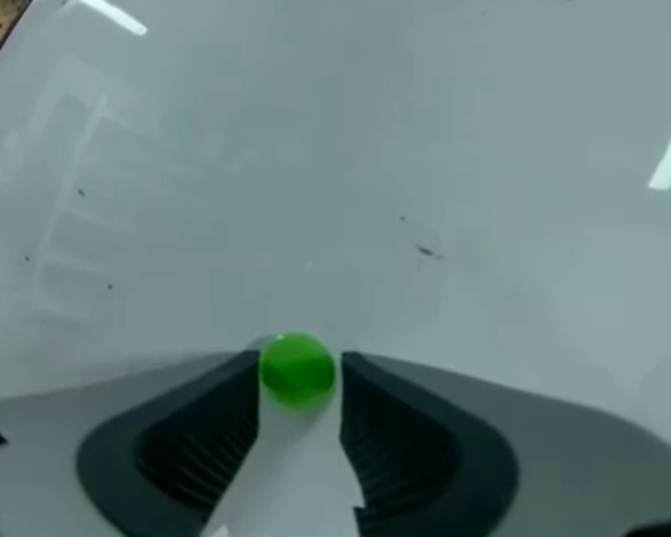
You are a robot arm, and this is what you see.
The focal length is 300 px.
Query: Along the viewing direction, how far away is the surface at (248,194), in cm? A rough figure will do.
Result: 13 cm
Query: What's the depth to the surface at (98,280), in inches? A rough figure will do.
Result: 6 in
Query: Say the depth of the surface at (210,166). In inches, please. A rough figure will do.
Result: 5 in
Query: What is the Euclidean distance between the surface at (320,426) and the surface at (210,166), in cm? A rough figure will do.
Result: 13 cm
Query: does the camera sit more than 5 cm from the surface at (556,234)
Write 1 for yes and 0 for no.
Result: 1
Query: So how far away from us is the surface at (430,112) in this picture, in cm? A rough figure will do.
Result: 12 cm
